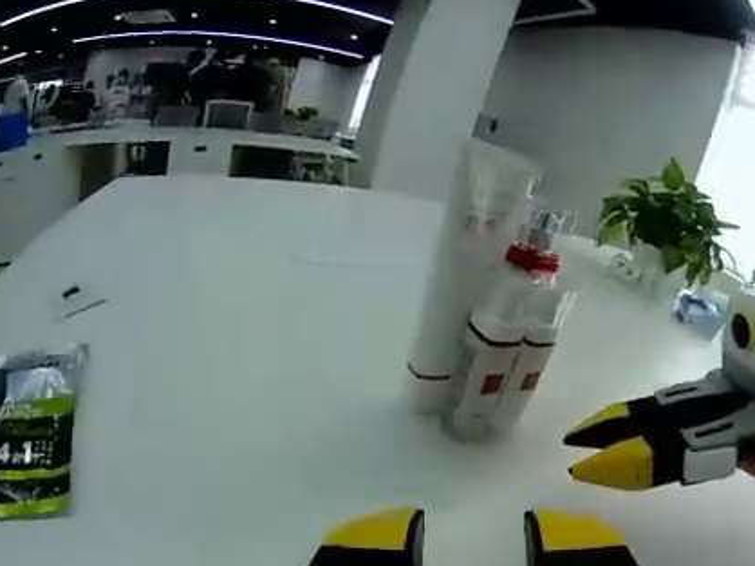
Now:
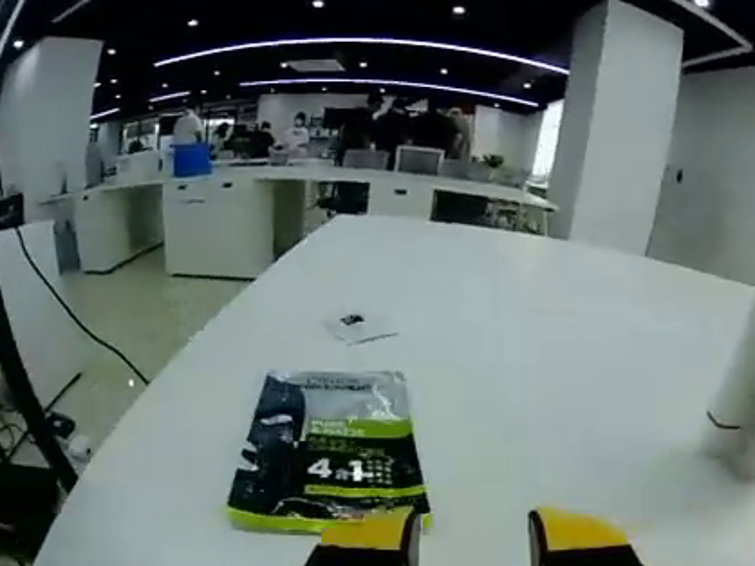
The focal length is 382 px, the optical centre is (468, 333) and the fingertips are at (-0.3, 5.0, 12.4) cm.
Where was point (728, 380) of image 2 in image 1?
[426, 322]
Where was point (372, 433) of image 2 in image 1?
[47, 411]
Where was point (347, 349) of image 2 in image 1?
[60, 325]
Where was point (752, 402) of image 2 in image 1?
[458, 347]
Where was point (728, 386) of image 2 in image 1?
[427, 329]
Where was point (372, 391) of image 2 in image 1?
[58, 367]
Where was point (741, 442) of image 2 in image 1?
[450, 394]
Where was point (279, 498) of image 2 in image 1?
out of view
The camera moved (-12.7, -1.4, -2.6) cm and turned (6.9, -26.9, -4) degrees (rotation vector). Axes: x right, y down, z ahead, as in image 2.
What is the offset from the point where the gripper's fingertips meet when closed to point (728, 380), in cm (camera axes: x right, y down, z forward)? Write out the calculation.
Same point in image 1: (426, 322)
Lens distortion: too large to triangulate
Depth by eye ≈ 25.6 cm
Right of the camera ≈ 21.1 cm
Down from the camera ≈ 3.8 cm
From the fingertips = (right, down, depth) − fingertips = (21.1, 3.8, 25.6) − (-0.3, 5.0, 12.4) = (21.4, -1.2, 13.2) cm
Between the fingers? no
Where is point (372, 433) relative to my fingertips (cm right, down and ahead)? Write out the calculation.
Same point in image 1: (47, 411)
Lens distortion: too large to triangulate
Depth by eye ≈ 25.6 cm
Right of the camera ≈ -6.7 cm
Down from the camera ≈ 7.0 cm
From the fingertips = (right, down, depth) − fingertips = (-6.7, 7.0, 25.6) − (-0.3, 5.0, 12.4) = (-6.4, 2.0, 13.2) cm
Between the fingers? no
